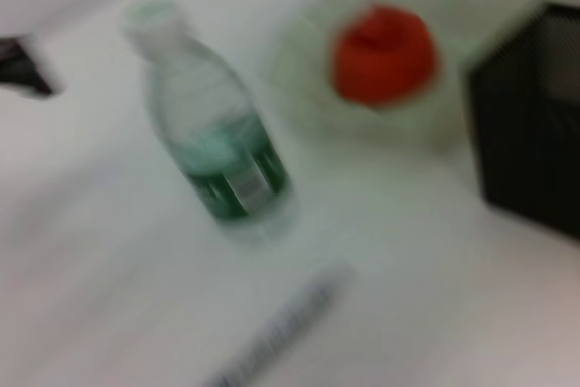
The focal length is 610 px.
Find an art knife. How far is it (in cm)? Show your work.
Pixel: (280, 328)
Endpoints: (271, 321), (292, 344)
Size in the image = √((292 - 271)² + (344 - 321)²) = 31 px
True size ≈ 1.9 cm
Distance from the camera = focal length × true size / size in the image = 610 × 1.9 / 31 = 37.4 cm
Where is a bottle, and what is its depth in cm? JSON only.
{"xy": [215, 142], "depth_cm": 35.5}
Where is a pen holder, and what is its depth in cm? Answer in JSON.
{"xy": [551, 130], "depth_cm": 30.0}
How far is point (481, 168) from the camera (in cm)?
35.9
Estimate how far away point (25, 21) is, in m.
0.810
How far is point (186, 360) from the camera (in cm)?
35.4
